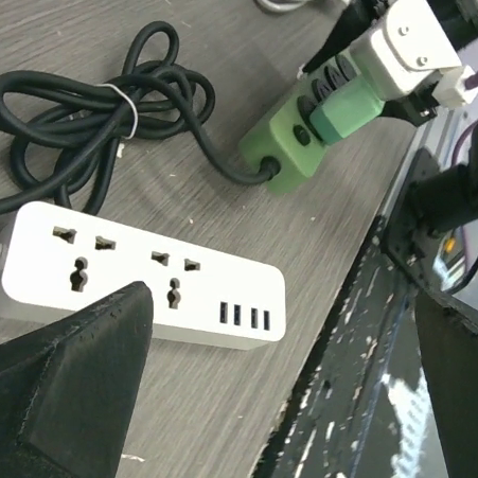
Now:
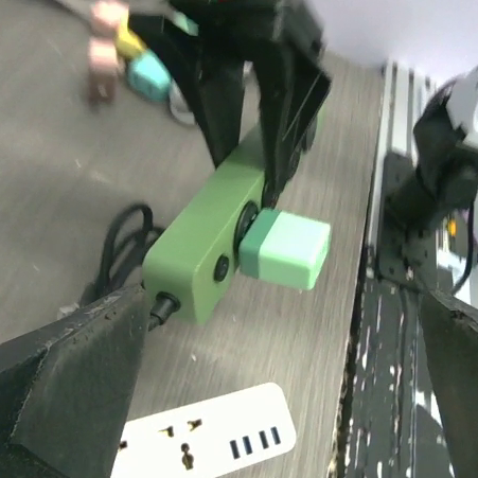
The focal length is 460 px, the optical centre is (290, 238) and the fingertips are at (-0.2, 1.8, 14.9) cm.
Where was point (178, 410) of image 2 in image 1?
[179, 243]
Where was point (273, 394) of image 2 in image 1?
[276, 280]
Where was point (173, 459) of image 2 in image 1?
[159, 289]
